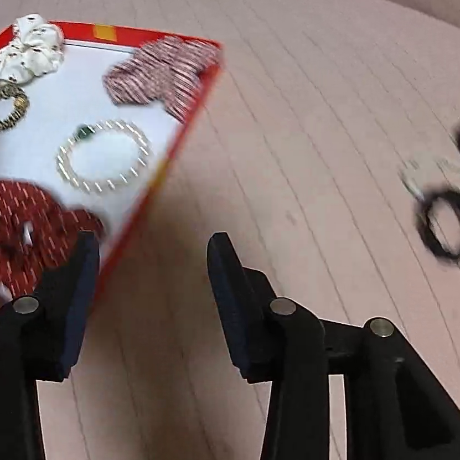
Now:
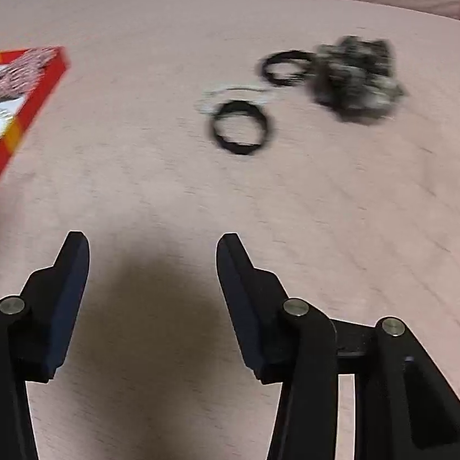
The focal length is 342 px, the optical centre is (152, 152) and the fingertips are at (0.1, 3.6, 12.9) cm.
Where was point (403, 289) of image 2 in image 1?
out of view
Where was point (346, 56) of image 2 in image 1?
out of view
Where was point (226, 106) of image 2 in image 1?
[438, 192]
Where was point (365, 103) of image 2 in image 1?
out of view
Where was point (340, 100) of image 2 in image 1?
out of view
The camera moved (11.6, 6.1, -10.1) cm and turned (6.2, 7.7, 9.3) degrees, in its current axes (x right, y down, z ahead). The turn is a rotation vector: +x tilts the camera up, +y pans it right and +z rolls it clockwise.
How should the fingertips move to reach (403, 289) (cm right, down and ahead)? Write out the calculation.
Same point in image 1: out of view, so can't triangulate
Estimated depth: about 17.1 cm
Right of the camera: about 17.0 cm
Down from the camera: about 9.3 cm
From the fingertips = (right, down, depth) - fingertips = (17.0, 9.3, 17.1) - (0.1, 3.6, 12.9) = (16.9, 5.7, 4.2) cm
Would the fingertips close on that exact spot? no
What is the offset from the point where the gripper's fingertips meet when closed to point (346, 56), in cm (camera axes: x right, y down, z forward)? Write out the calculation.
Same point in image 1: out of view, so can't triangulate
Estimated depth: about 27.4 cm
Right of the camera: about 18.3 cm
Down from the camera: about -9.1 cm
From the fingertips = (right, down, depth) - fingertips = (18.3, -9.1, 27.4) - (0.1, 3.6, 12.9) = (18.2, -12.7, 14.5) cm
Would the fingertips close on that exact spot? no
